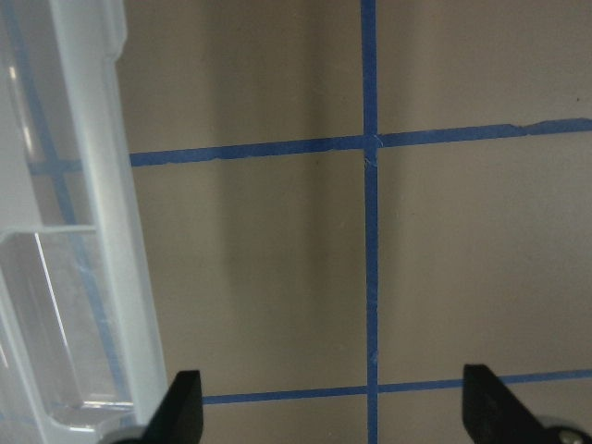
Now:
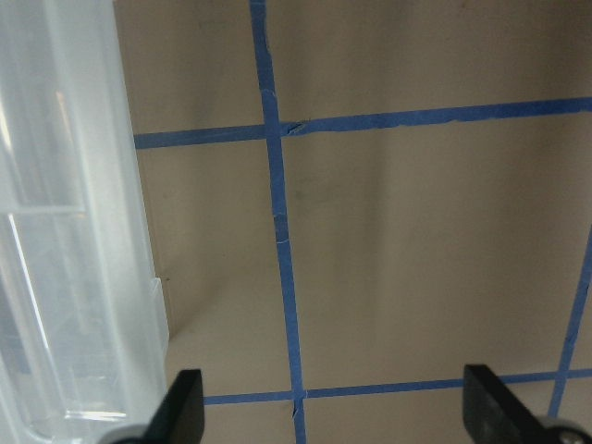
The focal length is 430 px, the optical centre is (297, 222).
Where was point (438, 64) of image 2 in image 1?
[191, 109]
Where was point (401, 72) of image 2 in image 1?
[160, 117]
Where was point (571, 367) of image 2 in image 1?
[380, 382]
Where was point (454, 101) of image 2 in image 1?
[213, 141]
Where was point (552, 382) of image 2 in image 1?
[365, 396]
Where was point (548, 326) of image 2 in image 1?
[348, 344]
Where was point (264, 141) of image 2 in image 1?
[49, 176]
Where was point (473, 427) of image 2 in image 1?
on the gripper
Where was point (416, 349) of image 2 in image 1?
[229, 363]
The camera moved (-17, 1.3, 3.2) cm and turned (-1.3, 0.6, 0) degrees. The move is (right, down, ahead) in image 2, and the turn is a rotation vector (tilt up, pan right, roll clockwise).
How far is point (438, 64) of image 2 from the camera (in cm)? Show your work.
Match in image 1: (191, 109)
Lens distortion: small
Without the rotation = (191, 109) rotated by (1.3, -0.6, 0) degrees = (186, 98)
Shift in x = 186 - 438 = -252 px
Pixels from centre = 186 - 297 = -111 px
Depth = (focal length * move right - pixels from centre * move ahead) / shift = (430 * (-17) - (-111) * 3.2) / (-252) = (-7310 - (-355.2)) / (-252) = -6954.8 / (-252) = 27.6 cm
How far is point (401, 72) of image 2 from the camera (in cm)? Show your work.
Match in image 1: (160, 117)
Lens distortion: small
Without the rotation = (160, 117) rotated by (1.3, -0.6, 0) degrees = (154, 106)
Shift in x = 154 - 401 = -247 px
Pixels from centre = 154 - 297 = -143 px
Depth = (focal length * move right - pixels from centre * move ahead) / shift = (430 * (-17) - (-143) * 3.2) / (-247) = (-7310 - (-457.6)) / (-247) = -6852.4 / (-247) = 27.7 cm
